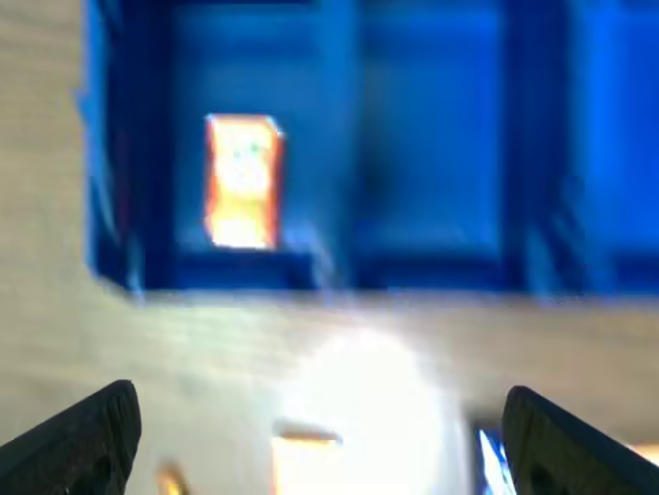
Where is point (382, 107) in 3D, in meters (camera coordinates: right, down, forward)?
(0.029, -0.076, 0.245)

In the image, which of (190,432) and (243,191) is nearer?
(243,191)

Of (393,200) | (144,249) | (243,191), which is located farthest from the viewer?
(393,200)

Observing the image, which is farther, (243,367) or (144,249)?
(243,367)

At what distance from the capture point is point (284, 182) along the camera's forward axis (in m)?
0.244

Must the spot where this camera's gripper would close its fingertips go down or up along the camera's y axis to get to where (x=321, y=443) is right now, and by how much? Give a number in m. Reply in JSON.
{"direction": "down", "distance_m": 0.074}

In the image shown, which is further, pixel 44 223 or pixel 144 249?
pixel 44 223

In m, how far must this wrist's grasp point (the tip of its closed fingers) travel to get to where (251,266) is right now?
0.146

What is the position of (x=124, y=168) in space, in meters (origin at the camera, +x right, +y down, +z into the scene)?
(-0.084, -0.032, 0.179)

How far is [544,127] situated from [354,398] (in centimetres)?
17.2

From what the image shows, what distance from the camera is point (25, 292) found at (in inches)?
9.60

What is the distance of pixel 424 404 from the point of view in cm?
25.0

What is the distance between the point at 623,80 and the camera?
9.63 inches

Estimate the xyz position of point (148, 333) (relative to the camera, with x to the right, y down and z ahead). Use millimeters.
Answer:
(-102, 48, 246)

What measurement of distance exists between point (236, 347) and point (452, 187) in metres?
0.149

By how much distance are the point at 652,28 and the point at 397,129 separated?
0.481 ft

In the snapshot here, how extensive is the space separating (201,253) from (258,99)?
0.090 metres

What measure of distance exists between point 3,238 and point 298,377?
0.185 meters

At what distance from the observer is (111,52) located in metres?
0.166

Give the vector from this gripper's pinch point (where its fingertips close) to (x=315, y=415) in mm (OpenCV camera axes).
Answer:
(-5, 58, 153)

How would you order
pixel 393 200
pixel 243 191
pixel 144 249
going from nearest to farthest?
pixel 144 249
pixel 243 191
pixel 393 200

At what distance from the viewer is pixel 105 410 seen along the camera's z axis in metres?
0.085

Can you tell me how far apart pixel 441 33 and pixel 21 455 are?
0.257 meters

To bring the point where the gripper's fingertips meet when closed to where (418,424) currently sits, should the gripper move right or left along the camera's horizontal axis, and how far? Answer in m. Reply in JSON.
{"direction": "right", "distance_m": 0.053}

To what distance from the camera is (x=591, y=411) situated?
253mm

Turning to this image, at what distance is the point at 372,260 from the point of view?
24.2 centimetres

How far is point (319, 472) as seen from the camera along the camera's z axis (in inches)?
9.81
